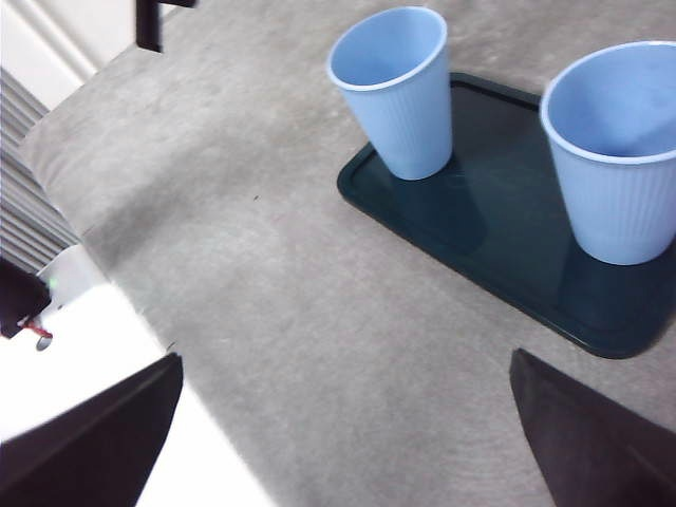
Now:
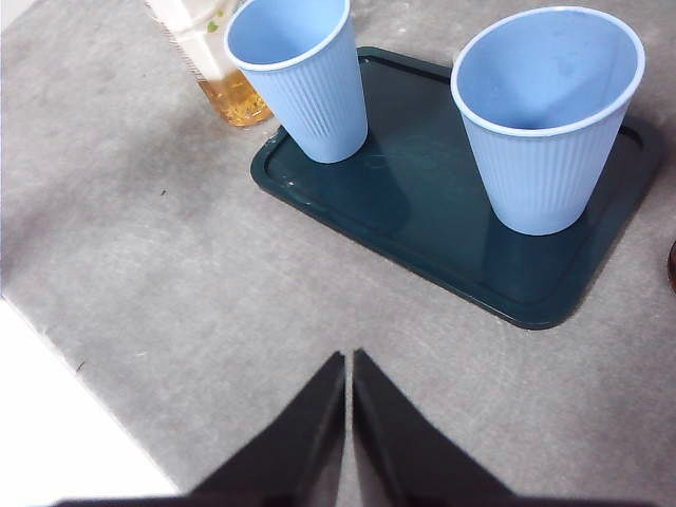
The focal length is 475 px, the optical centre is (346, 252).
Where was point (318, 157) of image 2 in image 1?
[402, 174]
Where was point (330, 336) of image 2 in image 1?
[399, 343]
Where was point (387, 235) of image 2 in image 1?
[463, 252]
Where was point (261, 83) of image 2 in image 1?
[355, 103]
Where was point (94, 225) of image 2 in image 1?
[193, 222]
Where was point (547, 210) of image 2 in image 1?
[631, 239]
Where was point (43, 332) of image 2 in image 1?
[141, 312]
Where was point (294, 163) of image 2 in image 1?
[378, 178]
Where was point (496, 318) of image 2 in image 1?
[570, 343]
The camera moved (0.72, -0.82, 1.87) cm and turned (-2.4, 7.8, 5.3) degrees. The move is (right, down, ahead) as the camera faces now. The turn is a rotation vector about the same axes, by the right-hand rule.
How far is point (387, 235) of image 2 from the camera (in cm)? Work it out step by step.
In image 1: (463, 252)
Lens distortion: small
With the camera's turn undone = (463, 252) rotated by (2.4, -7.8, -5.3) degrees = (395, 225)
Disparity in y = 225 - 235 = -10 px
Pixels from centre = 225 - 252 = -27 px
Depth = (focal length × move down - pixels from centre × move ahead) / disparity = (475 × (-0.82) - (-27) × 1.87) / (-10) = (-389.5 - (-50.49)) / (-10) = -339.01 / (-10) = 33.9 cm
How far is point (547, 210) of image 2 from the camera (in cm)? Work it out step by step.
In image 1: (631, 239)
Lens distortion: small
With the camera's turn undone = (631, 239) rotated by (2.4, -7.8, -5.3) degrees = (547, 199)
Disparity in y = 199 - 210 = -11 px
Pixels from centre = 199 - 252 = -53 px
Depth = (focal length × move down - pixels from centre × move ahead) / disparity = (475 × (-0.82) - (-53) × 1.87) / (-11) = (-389.5 - (-99.11)) / (-11) = -290.39 / (-11) = 26.4 cm
